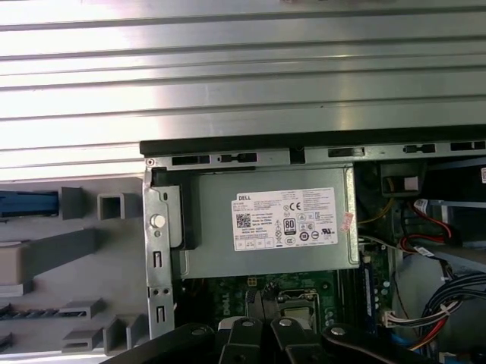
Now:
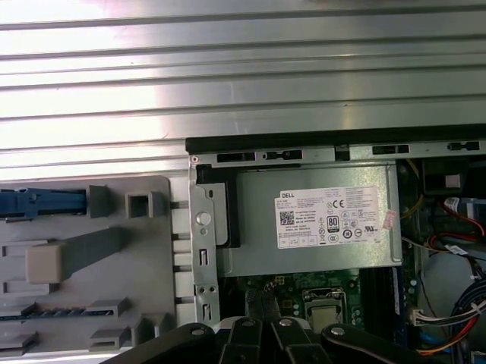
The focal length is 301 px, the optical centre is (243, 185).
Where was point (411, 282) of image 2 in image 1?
[384, 283]
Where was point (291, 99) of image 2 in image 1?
[266, 101]
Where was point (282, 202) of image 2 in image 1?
[239, 205]
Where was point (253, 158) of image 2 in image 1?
[207, 161]
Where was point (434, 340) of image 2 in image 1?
[405, 342]
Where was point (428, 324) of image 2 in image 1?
[400, 326]
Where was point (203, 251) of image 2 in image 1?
[157, 253]
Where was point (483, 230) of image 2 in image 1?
[450, 232]
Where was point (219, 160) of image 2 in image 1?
[174, 163]
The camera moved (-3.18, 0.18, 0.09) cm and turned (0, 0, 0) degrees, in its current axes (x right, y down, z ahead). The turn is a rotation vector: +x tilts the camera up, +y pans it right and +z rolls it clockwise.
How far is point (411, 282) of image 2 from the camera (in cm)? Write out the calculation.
Same point in image 1: (384, 283)
Lens distortion: small
With the camera's turn undone = (384, 283) rotated by (0, 0, 0) degrees = (384, 283)
Disparity in x = 384 - 411 = -27 px
Pixels from centre = 384 - 243 = 141 px
Depth = (focal length * move right - pixels from centre * move ahead) / disparity = (301 * (-3.18) - 141 * 0.09) / (-27) = (-957.18 - 12.69) / (-27) = -969.87 / (-27) = 35.9 cm
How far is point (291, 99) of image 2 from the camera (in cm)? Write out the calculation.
Same point in image 1: (266, 101)
Lens distortion: small
With the camera's turn undone = (266, 101) rotated by (0, 0, 0) degrees = (266, 101)
Disparity in x = 266 - 291 = -25 px
Pixels from centre = 266 - 243 = 23 px
Depth = (focal length * move right - pixels from centre * move ahead) / disparity = (301 * (-3.18) - 23 * 0.09) / (-25) = (-957.18 - 2.07) / (-25) = -959.25 / (-25) = 38.4 cm
